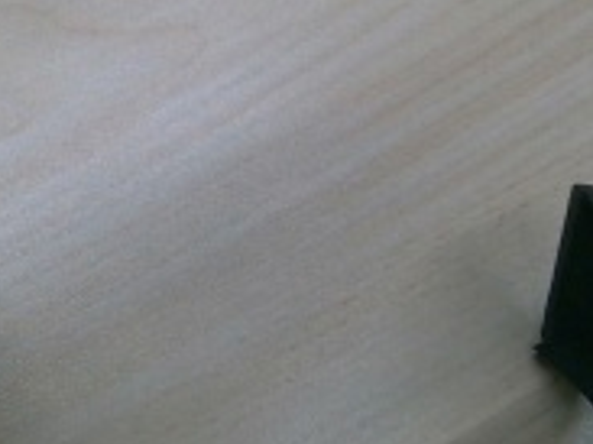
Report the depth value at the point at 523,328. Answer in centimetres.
10.6 centimetres

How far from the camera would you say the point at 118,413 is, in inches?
3.6 inches

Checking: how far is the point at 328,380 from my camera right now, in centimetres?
9.8 centimetres

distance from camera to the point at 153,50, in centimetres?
11.4 centimetres

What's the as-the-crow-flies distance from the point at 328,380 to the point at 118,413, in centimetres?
2.8 centimetres

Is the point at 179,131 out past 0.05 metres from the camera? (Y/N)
Y

